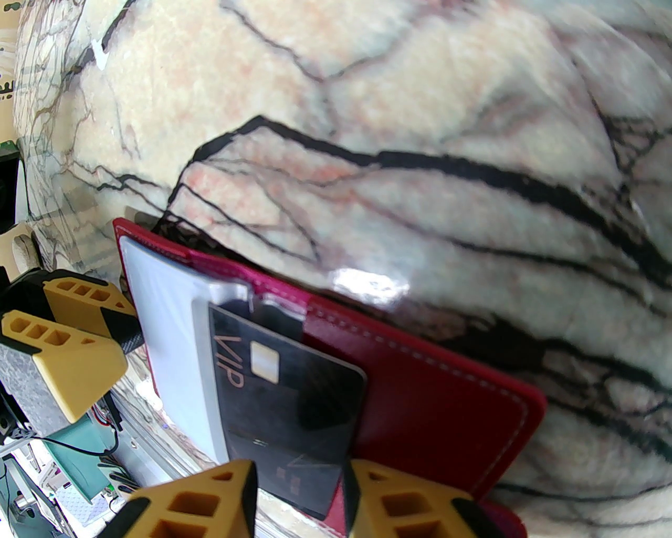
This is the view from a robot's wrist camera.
Prompt: For a robot that picked up the red cover @ (447, 419), which way would it carry it to reach the black credit card @ (290, 400), left or right in the frame?
Response: left

Prompt: To move away from the red cover @ (447, 419), should the gripper go up or down in the image?
Response: down

